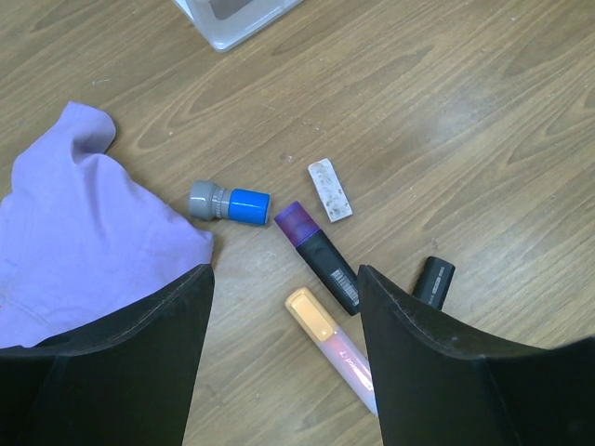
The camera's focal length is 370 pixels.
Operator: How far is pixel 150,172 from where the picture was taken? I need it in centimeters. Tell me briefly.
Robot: In camera coordinates, pixel 150,172 has a depth of 33.2 centimeters.
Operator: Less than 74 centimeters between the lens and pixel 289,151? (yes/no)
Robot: yes
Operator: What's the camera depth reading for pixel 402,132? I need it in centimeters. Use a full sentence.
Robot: As far as I can tell, pixel 402,132 is 33.1 centimeters from the camera.
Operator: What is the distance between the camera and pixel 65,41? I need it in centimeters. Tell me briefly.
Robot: The distance from the camera to pixel 65,41 is 35.4 centimeters.
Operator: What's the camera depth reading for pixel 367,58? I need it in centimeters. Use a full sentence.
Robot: Seen from the camera, pixel 367,58 lies at a depth of 34.2 centimeters.
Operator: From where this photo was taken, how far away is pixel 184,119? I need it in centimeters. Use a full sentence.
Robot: The distance between the camera and pixel 184,119 comes out to 33.9 centimeters.
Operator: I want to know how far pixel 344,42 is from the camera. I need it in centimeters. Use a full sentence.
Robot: In this image, the depth of pixel 344,42 is roughly 34.6 centimeters.
